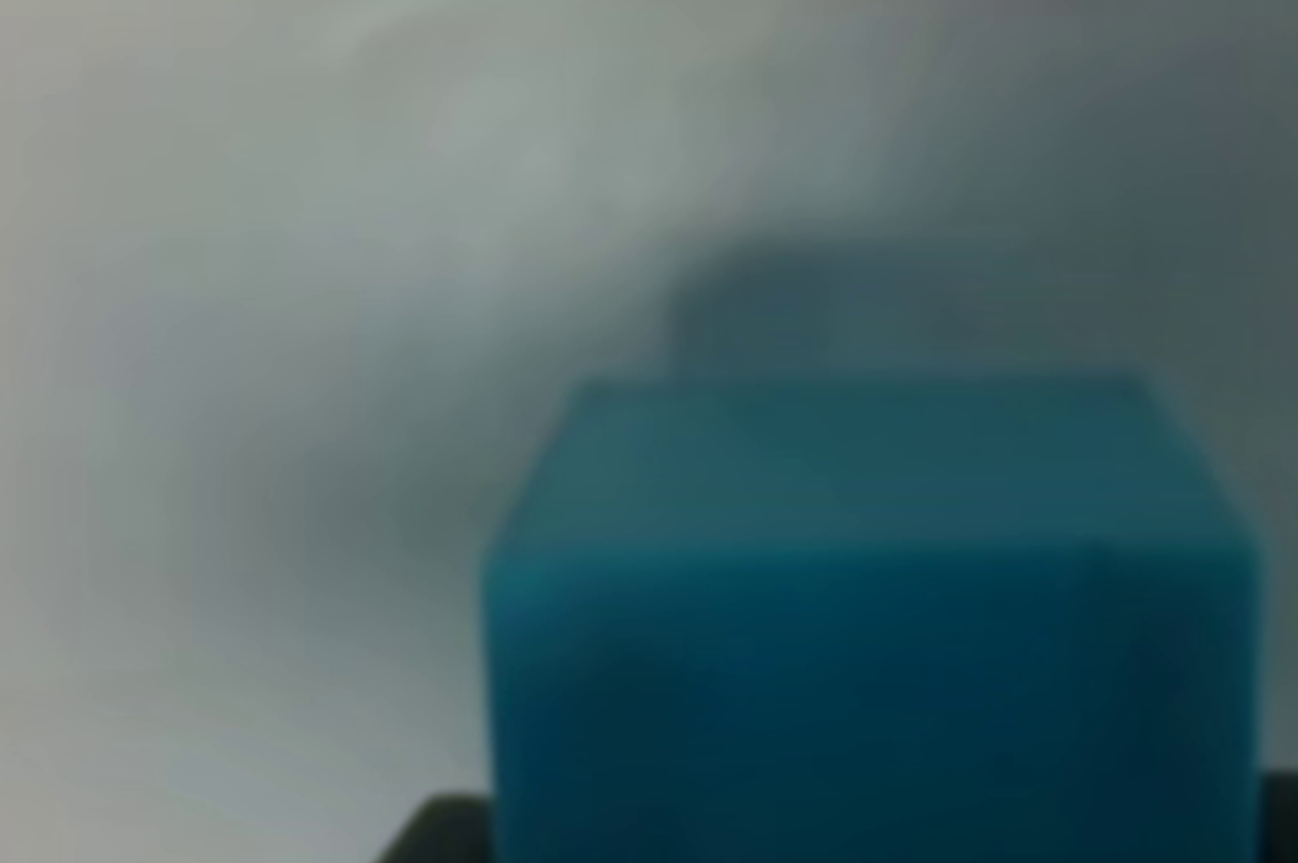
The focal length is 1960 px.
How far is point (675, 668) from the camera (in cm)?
10.1
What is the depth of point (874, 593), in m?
0.100
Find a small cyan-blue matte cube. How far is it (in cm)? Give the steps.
Pixel: (874, 668)
Endpoints: (498, 773), (1253, 773)
Span in pixels = 1253 - 498 = 755 px
Actual span ≈ 3.9 cm
Depth = focal length × actual span / span in pixels = 1960 × 3.9 / 755 = 10.1 cm
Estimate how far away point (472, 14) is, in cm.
15.3
